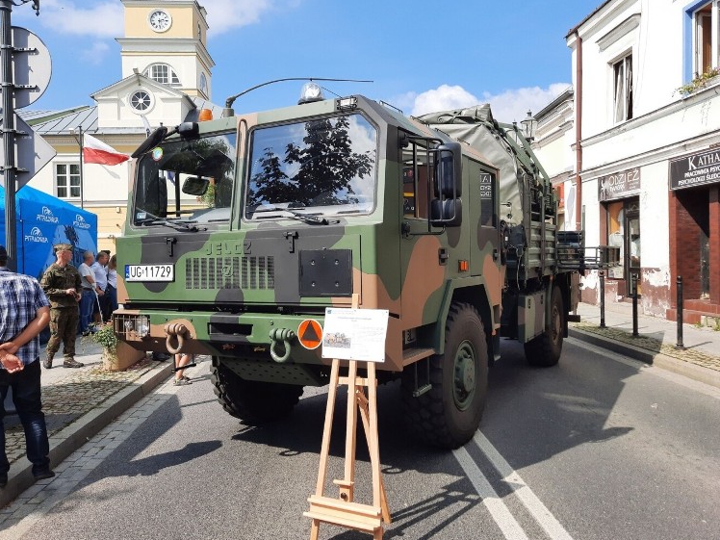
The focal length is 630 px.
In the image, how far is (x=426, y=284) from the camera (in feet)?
15.4

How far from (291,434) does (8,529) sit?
246 centimetres

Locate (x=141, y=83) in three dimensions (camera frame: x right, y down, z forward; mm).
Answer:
(-11533, -9878, 32939)

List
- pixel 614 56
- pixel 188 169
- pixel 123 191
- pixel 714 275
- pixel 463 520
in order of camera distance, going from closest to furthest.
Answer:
pixel 463 520, pixel 188 169, pixel 714 275, pixel 614 56, pixel 123 191

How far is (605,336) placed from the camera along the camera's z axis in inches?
453

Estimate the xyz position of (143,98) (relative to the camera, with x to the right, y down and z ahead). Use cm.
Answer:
(-1146, -909, 3305)

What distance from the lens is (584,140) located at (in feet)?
57.4

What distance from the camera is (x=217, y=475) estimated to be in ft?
15.3

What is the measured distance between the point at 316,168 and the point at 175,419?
129 inches

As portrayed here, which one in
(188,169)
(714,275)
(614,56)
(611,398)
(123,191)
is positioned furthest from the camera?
(123,191)

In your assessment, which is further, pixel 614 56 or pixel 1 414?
pixel 614 56

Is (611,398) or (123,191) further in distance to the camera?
(123,191)

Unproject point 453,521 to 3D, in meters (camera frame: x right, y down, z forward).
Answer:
(0.56, 1.51, 3.84)

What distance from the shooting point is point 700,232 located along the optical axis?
44.0 ft

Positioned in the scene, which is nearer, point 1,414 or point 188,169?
point 1,414

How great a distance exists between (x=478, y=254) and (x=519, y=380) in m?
2.89

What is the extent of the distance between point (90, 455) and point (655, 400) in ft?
19.0

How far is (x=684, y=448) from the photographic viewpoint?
5.36 metres

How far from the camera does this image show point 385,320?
3.70 metres

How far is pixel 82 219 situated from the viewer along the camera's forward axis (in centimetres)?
1377

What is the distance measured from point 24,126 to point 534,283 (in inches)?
235

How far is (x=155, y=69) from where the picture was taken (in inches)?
1698

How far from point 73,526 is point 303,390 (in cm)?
340
